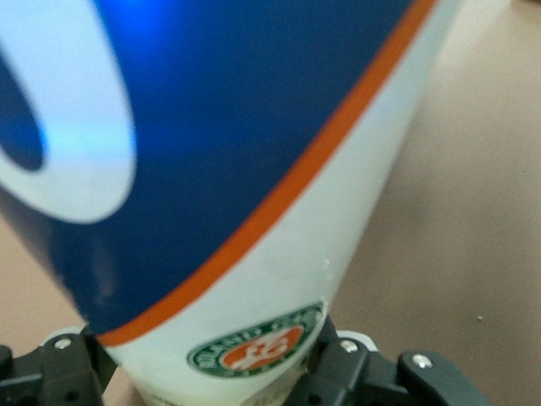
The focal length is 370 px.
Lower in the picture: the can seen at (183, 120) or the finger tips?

the finger tips

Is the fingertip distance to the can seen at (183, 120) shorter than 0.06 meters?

no

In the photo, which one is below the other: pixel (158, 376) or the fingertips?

pixel (158, 376)

